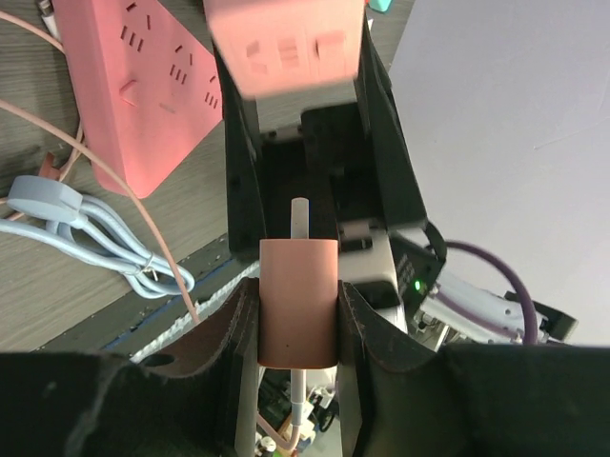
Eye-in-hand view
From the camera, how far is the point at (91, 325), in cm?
I'd say 35.0 cm.

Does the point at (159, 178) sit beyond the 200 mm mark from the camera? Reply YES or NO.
YES.

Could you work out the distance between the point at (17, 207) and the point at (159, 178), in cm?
Straight line: 8.4 cm.

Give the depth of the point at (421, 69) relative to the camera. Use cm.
Looks like 70.8 cm.

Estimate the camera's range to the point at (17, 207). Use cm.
Maybe 21.8 cm.

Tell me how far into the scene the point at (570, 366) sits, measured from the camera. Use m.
Its depth is about 0.033 m.

